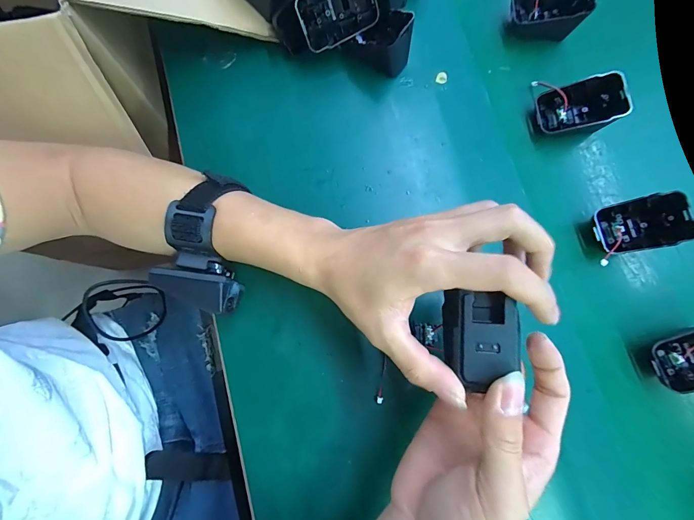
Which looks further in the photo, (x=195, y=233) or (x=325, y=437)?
(x=325, y=437)

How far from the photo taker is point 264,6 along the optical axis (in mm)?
299

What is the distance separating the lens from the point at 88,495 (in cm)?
25.1

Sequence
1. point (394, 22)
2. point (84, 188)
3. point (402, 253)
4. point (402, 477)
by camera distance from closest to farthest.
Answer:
point (402, 253), point (402, 477), point (84, 188), point (394, 22)

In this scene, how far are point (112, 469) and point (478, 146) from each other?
0.448 metres

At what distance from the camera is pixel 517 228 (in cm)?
18.5

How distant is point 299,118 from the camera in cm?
31.8

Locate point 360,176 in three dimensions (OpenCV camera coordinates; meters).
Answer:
(0.013, -0.078, 0.307)

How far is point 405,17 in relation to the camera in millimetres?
295

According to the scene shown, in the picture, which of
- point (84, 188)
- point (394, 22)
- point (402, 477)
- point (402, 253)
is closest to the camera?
point (402, 253)

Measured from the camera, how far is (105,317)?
40.2cm

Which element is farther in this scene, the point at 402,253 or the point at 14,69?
the point at 14,69

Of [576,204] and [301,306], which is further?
[576,204]

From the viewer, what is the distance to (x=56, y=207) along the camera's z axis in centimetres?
24.1

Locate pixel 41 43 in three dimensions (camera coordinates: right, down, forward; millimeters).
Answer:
(-224, -158, 241)

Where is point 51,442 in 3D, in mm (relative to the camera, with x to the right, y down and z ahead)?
(-219, 135, 244)

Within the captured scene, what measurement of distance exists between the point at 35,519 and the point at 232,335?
0.551 ft

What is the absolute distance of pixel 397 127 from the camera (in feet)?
1.034

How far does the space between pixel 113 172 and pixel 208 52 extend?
0.535 ft

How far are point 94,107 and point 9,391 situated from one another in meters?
0.225

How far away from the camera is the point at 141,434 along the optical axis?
315 mm

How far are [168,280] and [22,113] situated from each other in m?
0.179

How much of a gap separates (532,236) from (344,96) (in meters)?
0.224
